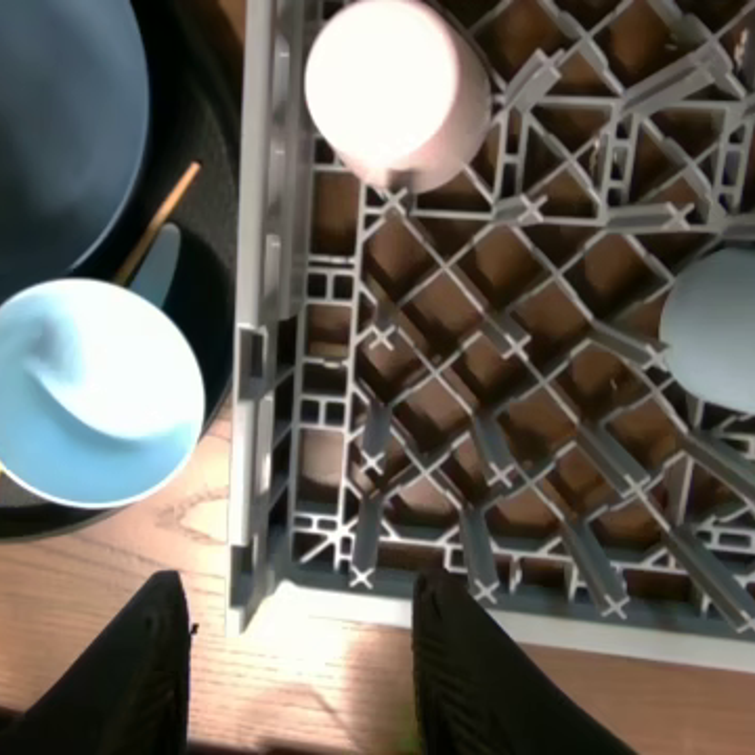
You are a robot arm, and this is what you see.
**State the distance between the gripper fingertips and the large grey plastic dishwasher rack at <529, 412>.
A. 29.0 centimeters B. 15.3 centimeters C. 8.0 centimeters**
A. 29.0 centimeters

**State the distance between the gripper fingertips and the chopstick at <133, 261>.
A. 15.7 centimeters B. 30.9 centimeters**
B. 30.9 centimeters

